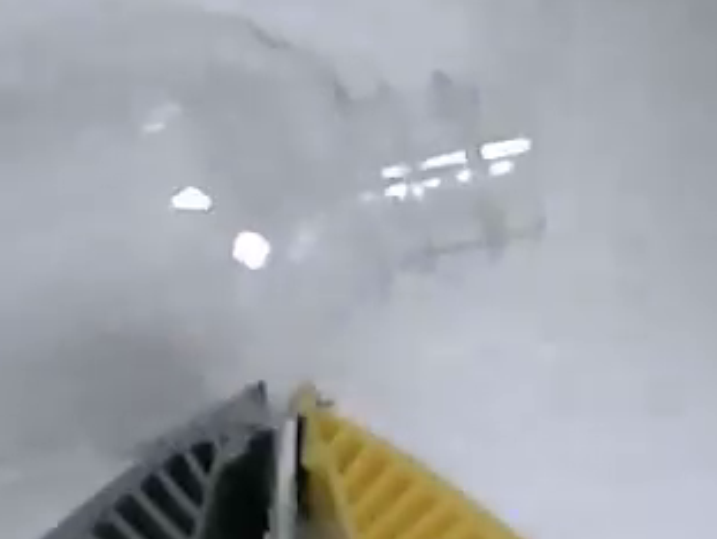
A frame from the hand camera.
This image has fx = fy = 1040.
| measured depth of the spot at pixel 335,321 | 151 millimeters |
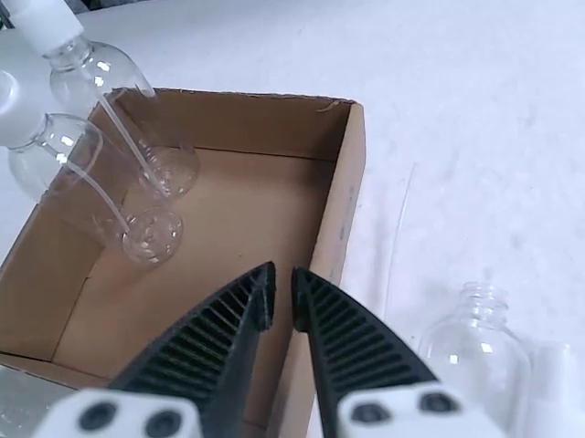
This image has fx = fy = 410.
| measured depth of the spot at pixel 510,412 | 222 millimeters |
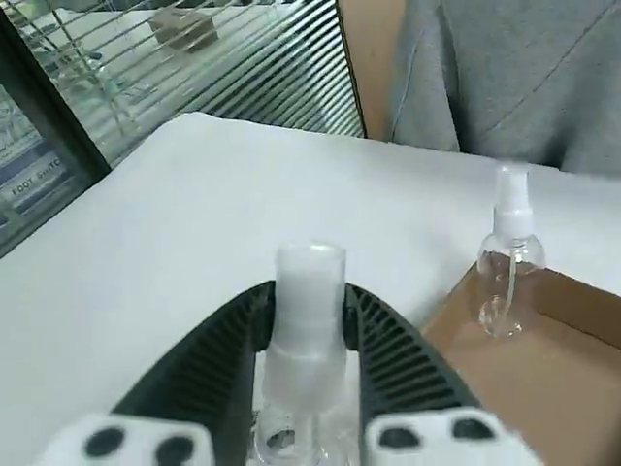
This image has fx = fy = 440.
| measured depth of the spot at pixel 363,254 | 489 millimeters |
